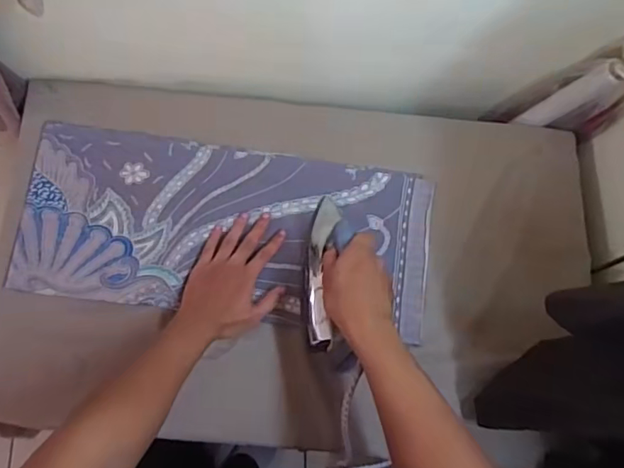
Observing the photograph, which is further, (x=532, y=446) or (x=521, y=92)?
(x=521, y=92)

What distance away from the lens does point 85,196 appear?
26.85 inches

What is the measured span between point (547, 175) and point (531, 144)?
0.050 metres

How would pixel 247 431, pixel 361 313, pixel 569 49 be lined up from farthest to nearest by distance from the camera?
1. pixel 569 49
2. pixel 247 431
3. pixel 361 313

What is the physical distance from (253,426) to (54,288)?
1.022ft

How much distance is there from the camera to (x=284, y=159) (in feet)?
2.410

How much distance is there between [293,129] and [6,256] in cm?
44.9

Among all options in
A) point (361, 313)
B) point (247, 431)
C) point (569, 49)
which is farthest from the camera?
point (569, 49)

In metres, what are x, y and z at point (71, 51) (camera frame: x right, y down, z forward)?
(-0.311, -0.236, 0.640)

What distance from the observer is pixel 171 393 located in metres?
0.499

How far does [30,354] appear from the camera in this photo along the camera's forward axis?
24.84 inches

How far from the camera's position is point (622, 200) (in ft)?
2.515

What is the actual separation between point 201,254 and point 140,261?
83 mm

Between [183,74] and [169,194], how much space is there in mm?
178

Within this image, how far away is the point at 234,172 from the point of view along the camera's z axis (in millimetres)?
720

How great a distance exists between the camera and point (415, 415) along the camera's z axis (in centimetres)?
46.2

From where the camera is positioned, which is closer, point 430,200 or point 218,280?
point 218,280

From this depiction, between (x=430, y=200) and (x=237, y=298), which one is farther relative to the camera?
(x=430, y=200)

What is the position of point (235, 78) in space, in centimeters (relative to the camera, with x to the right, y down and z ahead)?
(-11.6, -23.0, 76.1)

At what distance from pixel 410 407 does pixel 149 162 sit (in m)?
0.472

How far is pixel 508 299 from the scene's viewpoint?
0.743 meters

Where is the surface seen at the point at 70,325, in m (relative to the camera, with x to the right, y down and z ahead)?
(-0.325, 0.123, 0.664)

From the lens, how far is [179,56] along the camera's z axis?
71.3cm
